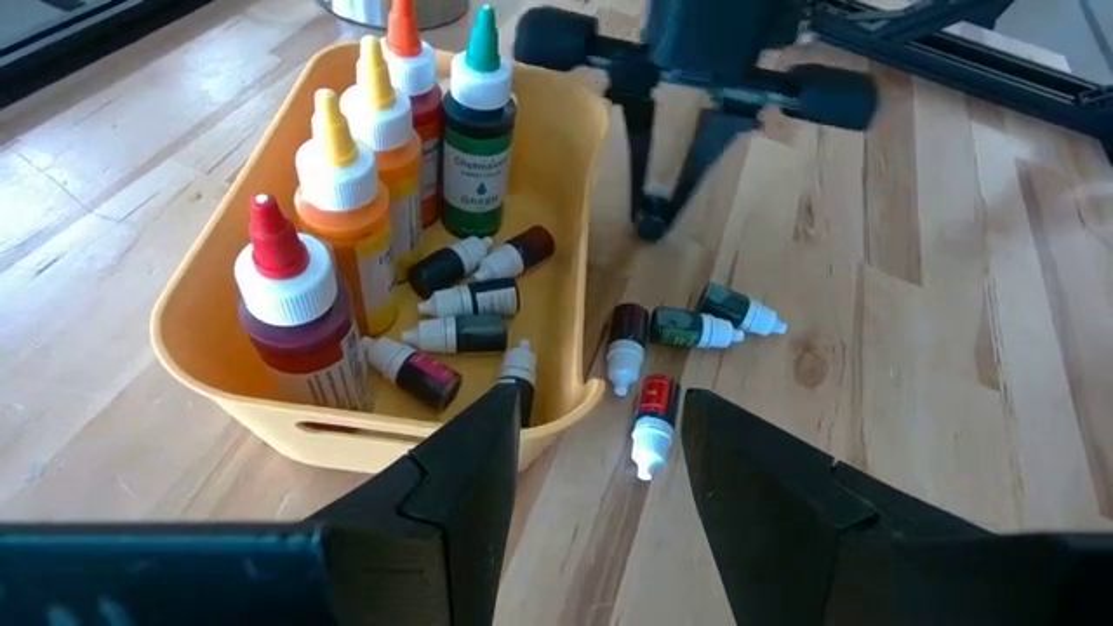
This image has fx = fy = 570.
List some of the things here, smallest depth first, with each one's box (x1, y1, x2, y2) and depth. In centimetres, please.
- red-capped dye bottle: [235, 195, 372, 410]; 16.9 cm
- yellow plastic bin: [151, 43, 609, 473]; 18.1 cm
- orange dye bottle: [294, 89, 398, 336]; 20.1 cm
- orange dye bottle: [341, 37, 423, 280]; 22.0 cm
- black tripod: [515, 0, 876, 240]; 24.0 cm
- red-capped dye bottle: [363, 337, 463, 410]; 24.4 cm
- orange dye bottle: [384, 0, 445, 228]; 24.5 cm
- red-capped dye bottle: [631, 374, 682, 482]; 25.7 cm
- green dye bottle: [442, 5, 517, 238]; 25.8 cm
- small dropper bottle: [402, 315, 508, 353]; 26.4 cm
- small dropper bottle: [417, 278, 520, 316]; 27.8 cm
- small dropper bottle: [409, 236, 492, 297]; 28.1 cm
- small dropper bottle: [607, 303, 650, 396]; 28.4 cm
- small dropper bottle: [650, 306, 744, 348]; 29.1 cm
- small dropper bottle: [473, 226, 555, 282]; 30.1 cm
- small dropper bottle: [697, 282, 788, 336]; 30.5 cm

